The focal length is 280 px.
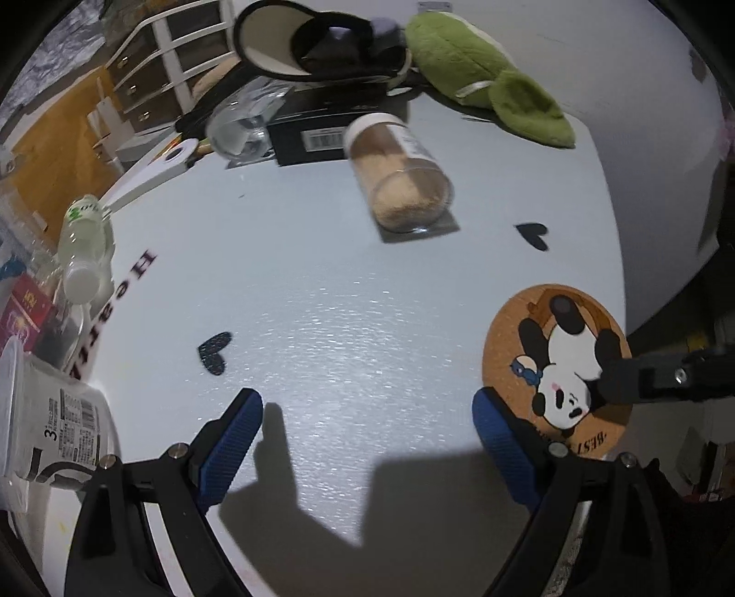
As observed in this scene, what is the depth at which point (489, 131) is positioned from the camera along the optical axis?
228 mm

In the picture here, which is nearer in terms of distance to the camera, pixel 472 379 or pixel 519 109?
pixel 472 379

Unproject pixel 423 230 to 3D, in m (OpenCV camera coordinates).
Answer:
(0.036, -0.052, 0.164)

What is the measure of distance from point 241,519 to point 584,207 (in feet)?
1.014

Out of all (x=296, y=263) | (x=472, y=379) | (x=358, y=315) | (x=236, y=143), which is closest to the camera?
(x=472, y=379)

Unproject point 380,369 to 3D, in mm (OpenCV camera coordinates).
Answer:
(7, 25, 126)

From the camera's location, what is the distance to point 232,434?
0.083 m

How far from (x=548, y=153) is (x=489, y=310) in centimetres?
21.7

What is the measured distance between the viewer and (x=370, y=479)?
0.103 meters

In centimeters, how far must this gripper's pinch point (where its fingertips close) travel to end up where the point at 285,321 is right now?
5.3

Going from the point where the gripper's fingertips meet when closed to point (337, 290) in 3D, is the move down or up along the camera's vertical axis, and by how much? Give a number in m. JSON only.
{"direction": "up", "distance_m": 0.048}

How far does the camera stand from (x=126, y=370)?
0.137 meters

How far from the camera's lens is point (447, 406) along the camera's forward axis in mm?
115

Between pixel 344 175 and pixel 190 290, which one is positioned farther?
pixel 344 175

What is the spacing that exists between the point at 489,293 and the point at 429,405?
0.067m

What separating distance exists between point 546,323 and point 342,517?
13.3 cm

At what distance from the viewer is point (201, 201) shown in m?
0.212

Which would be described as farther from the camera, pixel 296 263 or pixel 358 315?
pixel 296 263

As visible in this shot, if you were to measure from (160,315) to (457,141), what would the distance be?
286 mm

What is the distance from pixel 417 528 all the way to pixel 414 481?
2.2 cm

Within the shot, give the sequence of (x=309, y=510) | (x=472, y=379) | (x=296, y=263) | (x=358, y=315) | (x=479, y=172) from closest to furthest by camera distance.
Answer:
(x=309, y=510) → (x=472, y=379) → (x=358, y=315) → (x=296, y=263) → (x=479, y=172)

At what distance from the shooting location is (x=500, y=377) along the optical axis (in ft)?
0.375

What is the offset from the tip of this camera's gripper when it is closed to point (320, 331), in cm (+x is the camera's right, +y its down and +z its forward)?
(-2.2, -2.6, 0.8)

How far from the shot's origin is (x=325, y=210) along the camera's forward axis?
0.182 m

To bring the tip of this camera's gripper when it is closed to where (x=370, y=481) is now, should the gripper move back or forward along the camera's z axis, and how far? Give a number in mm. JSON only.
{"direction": "back", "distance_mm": 28}

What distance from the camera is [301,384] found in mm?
126

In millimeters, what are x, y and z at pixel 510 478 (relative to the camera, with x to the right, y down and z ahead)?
(45, 51, 69)
